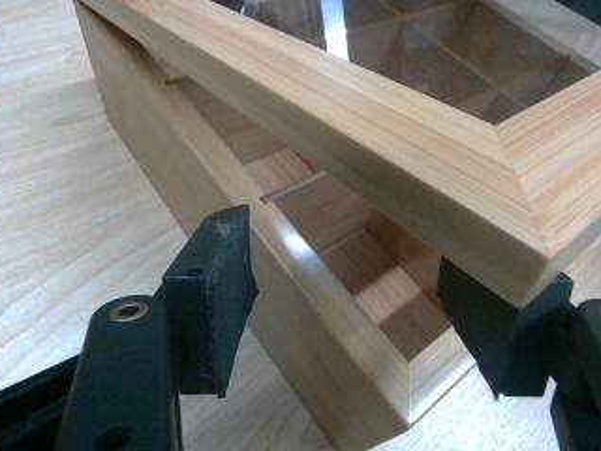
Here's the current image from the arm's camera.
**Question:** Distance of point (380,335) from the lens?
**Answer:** 116 millimetres.

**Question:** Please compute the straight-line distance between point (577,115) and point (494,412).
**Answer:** 148 millimetres.

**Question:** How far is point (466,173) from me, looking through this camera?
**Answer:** 68 millimetres.

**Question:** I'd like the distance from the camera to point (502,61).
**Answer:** 257 millimetres.

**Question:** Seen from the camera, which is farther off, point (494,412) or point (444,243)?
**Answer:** Point (494,412).

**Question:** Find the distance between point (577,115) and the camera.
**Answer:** 83 millimetres.

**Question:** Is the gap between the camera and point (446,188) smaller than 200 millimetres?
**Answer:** Yep.

